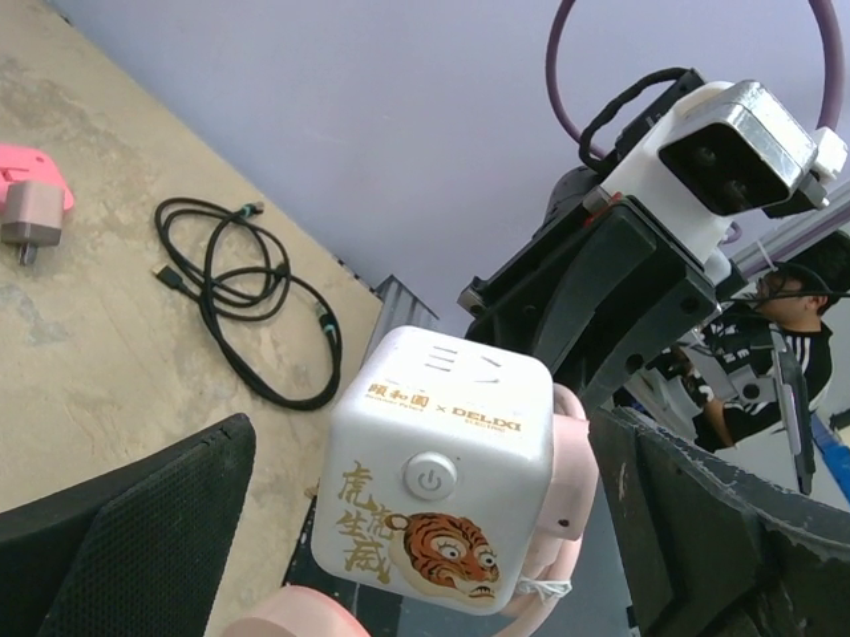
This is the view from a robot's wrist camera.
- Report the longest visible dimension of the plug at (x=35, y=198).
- 6.5 centimeters
